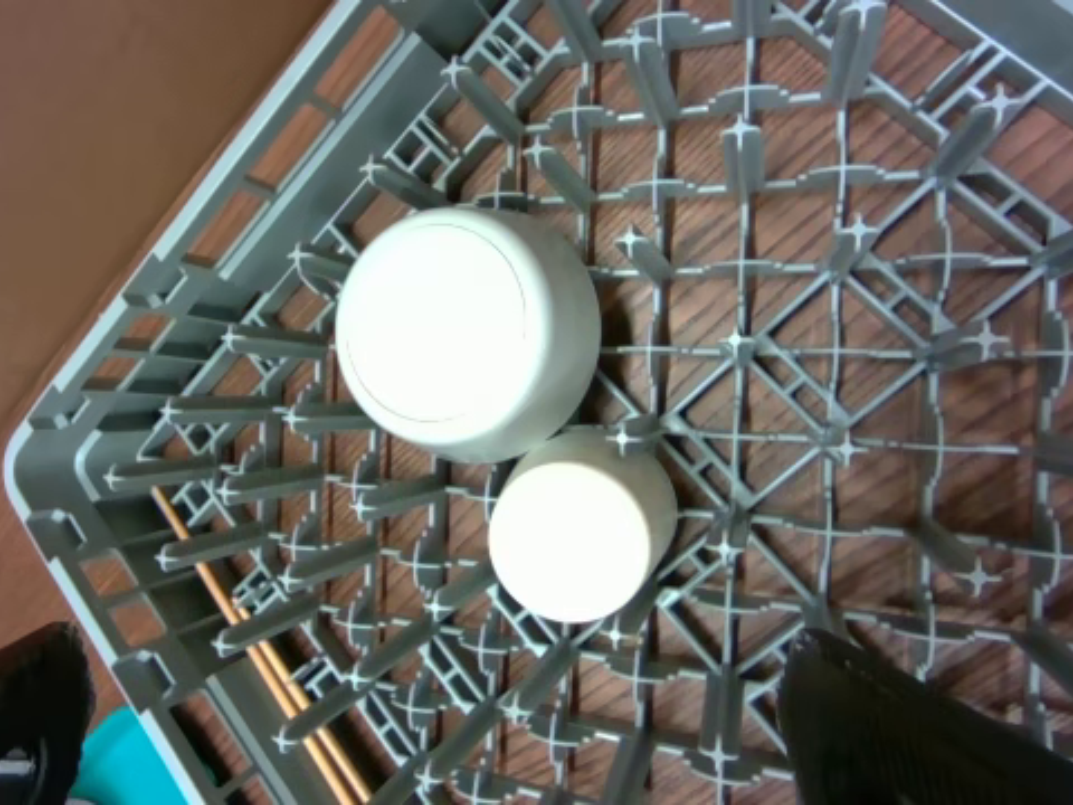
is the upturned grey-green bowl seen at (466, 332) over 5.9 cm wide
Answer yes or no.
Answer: yes
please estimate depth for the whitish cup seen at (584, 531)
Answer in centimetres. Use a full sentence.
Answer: From where the picture was taken, the whitish cup seen at (584, 531) is about 25.6 cm away.
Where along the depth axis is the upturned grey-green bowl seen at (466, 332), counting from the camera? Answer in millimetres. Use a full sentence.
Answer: The distance from the camera to the upturned grey-green bowl seen at (466, 332) is 291 mm.
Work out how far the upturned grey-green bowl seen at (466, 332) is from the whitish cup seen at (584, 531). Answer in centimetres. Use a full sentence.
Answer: Going straight from the upturned grey-green bowl seen at (466, 332) to the whitish cup seen at (584, 531) covers 9.1 cm.
